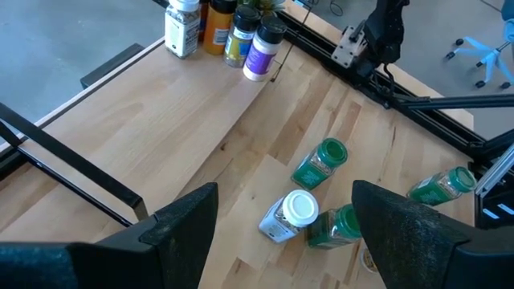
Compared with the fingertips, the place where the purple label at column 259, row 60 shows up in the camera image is higher.
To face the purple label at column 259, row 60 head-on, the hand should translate 0.9 cm to the left and 4.2 cm up.
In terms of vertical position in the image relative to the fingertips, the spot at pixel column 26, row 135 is further up.
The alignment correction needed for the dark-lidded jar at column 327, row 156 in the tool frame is 8.9 cm to the right and 8.8 cm down.
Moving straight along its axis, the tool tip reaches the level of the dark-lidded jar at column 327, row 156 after 25.7 cm.
